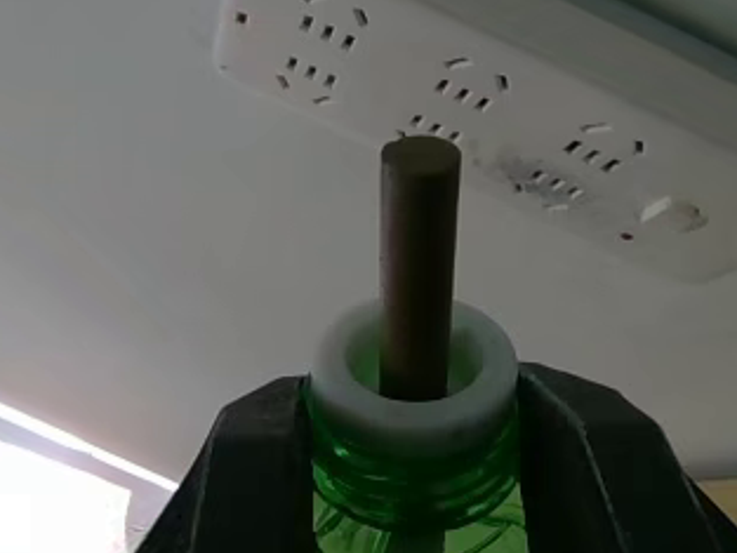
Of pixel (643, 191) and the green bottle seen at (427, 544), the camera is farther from pixel (643, 191).
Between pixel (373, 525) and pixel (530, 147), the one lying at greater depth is pixel (530, 147).
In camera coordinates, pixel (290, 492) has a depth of 7.2 centimeters.
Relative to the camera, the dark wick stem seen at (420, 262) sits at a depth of 8.3 centimeters.
